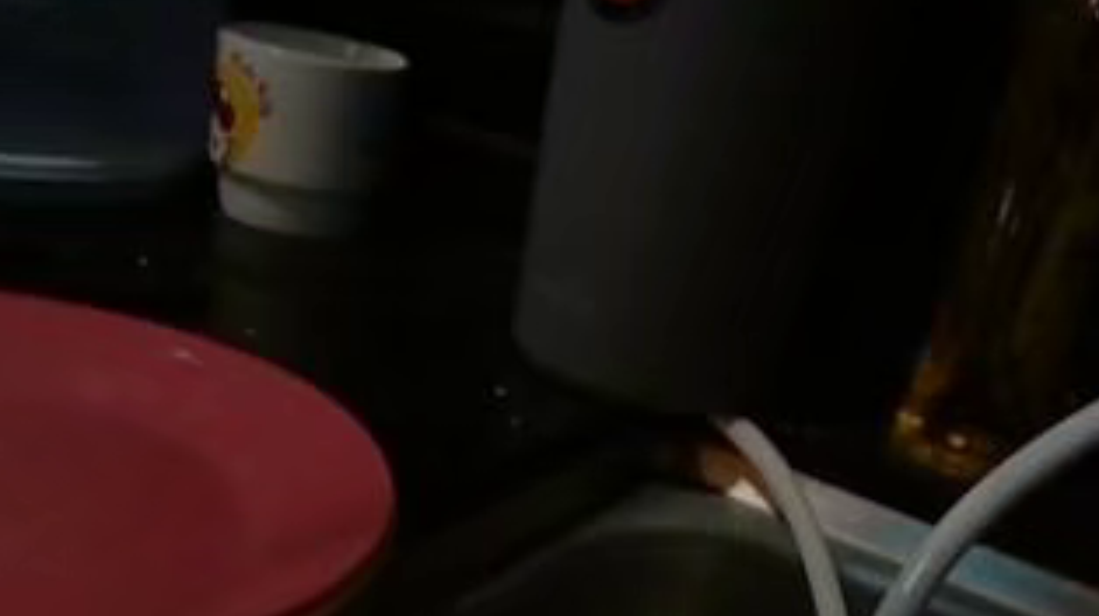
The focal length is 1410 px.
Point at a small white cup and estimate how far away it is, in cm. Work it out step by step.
Position in the image: (306, 103)
Endpoints: (213, 115), (385, 149)
Apparent size = sqrt((385 - 213)^2 + (149 - 115)^2) = 175 px
Actual size ≈ 7.7 cm
Distance from the camera = focal length * actual size / apparent size = 1410 * 7.7 / 175 = 62.0 cm
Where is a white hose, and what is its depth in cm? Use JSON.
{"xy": [764, 456], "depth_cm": 55.0}
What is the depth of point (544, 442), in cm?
50.8
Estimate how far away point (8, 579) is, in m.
0.329
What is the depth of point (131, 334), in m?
0.445
